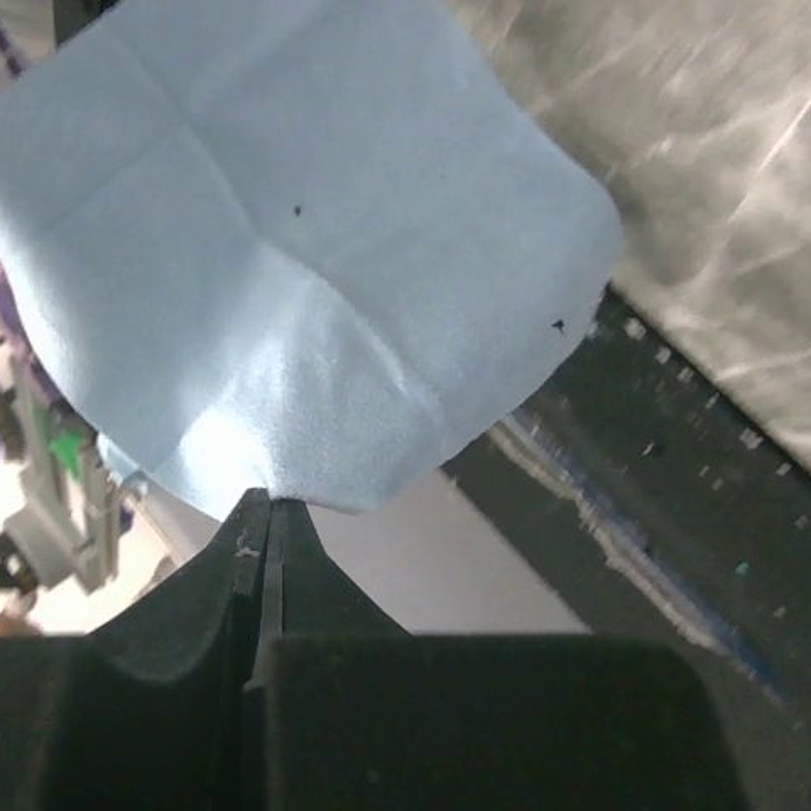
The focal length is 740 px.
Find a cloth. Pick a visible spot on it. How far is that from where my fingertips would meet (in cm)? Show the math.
Where the fingertips would meet: pixel (272, 494), depth ~ 14.9 cm
Cloth: pixel (281, 289), depth ~ 16.3 cm
Forward = object depth - fingertip depth = 16.3 - 14.9 = 1.4 cm
Right of the fingertips ~ 0.1 cm
Down from the fingertips ~ -4.4 cm
Straight-line distance = sqrt(forward**2 + right**2 + down**2) = sqrt(1.4**2 + 0.1**2 + (-4.4)**2) = 4.6 cm
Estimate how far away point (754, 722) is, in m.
0.233
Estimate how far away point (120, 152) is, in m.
0.161
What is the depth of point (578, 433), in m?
0.240
